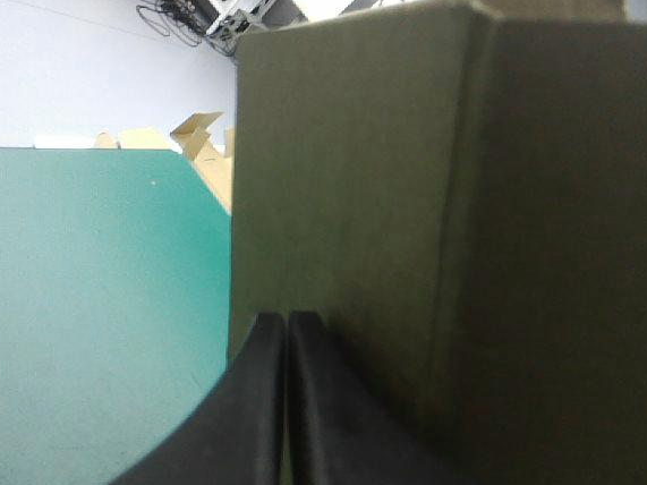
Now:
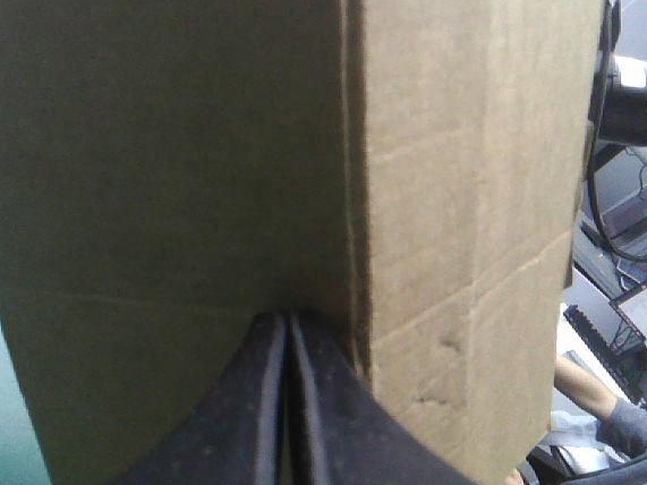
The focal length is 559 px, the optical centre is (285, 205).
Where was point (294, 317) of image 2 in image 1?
on the gripper
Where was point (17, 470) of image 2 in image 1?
out of view
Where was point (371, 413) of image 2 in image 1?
on the gripper
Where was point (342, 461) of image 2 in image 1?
on the gripper
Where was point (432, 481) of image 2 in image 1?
on the gripper
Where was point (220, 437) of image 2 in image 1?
on the gripper
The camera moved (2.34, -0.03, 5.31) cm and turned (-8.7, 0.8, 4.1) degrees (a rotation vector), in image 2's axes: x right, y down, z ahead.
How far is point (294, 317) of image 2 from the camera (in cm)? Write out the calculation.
Same point in image 1: it moves with the camera, so can't triangulate
Depth ≈ 11.2 cm
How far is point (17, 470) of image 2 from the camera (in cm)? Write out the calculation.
Same point in image 1: out of view, so can't triangulate
Depth ≈ 39.2 cm
